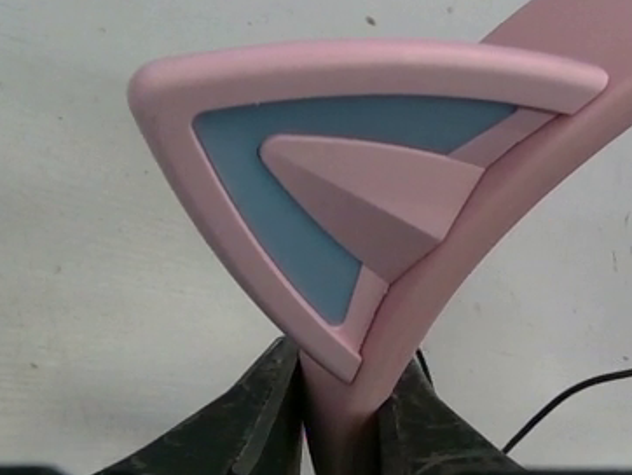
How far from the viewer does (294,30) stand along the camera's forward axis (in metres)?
0.383

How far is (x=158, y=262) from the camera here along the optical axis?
29.6cm

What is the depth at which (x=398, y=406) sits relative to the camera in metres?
0.101

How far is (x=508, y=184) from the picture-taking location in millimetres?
84

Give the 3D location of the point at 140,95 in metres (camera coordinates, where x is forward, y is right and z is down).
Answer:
(0.080, -0.020, -0.016)

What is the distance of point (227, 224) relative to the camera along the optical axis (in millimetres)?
89

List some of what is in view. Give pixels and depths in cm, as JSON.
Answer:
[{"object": "headband", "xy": [416, 205], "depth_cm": 8.7}]

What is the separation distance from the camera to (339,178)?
86 millimetres

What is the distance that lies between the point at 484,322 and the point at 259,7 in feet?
0.690

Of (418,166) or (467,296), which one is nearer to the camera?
(418,166)

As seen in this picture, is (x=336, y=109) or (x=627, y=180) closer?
(x=336, y=109)

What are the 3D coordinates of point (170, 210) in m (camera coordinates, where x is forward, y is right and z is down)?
(0.308, -0.063, -0.011)

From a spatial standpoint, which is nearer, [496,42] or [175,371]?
[496,42]

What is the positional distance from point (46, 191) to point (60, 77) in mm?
54

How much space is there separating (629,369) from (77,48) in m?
0.371

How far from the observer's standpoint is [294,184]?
0.086 m

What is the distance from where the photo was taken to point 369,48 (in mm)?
79
